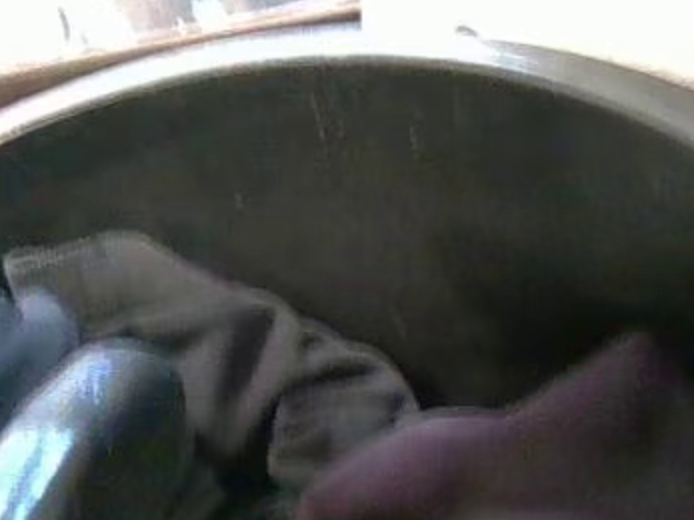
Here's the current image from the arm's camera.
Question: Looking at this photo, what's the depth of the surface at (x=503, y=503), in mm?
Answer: It's roughly 116 mm from the lens.

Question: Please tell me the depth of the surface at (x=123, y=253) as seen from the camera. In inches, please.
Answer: About 7.8 in.

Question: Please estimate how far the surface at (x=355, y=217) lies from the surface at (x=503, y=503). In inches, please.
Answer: Roughly 3.4 in.

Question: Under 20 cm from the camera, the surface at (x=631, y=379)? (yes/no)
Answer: Yes.

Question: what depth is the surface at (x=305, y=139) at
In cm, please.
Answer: The surface at (x=305, y=139) sits about 17.7 cm away.

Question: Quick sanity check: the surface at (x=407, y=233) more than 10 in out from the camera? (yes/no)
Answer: No.

